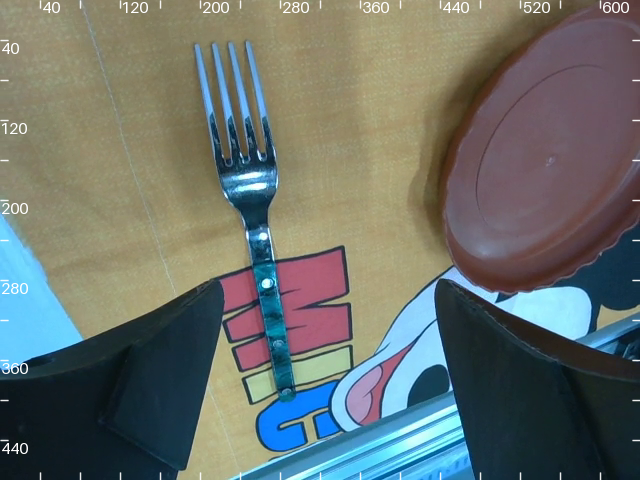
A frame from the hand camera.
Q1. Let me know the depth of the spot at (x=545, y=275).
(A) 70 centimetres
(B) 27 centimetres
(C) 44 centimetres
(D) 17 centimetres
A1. B

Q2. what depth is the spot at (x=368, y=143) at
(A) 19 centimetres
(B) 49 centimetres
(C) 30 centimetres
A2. A

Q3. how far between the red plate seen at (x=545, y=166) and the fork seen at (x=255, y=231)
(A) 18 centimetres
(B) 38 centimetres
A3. A

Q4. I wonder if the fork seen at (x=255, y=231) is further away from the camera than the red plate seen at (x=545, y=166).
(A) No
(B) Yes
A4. A

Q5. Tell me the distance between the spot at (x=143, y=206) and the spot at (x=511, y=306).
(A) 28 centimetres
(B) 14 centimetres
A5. A

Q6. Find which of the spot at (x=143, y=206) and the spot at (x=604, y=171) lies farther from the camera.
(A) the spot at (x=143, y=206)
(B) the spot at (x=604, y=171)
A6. B

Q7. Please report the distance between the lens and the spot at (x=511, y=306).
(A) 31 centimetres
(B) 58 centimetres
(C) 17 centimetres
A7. A

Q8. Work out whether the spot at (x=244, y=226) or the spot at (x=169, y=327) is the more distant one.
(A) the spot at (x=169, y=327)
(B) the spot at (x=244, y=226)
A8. B

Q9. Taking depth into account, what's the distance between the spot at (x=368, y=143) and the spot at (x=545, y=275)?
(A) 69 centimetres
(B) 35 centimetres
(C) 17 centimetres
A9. C

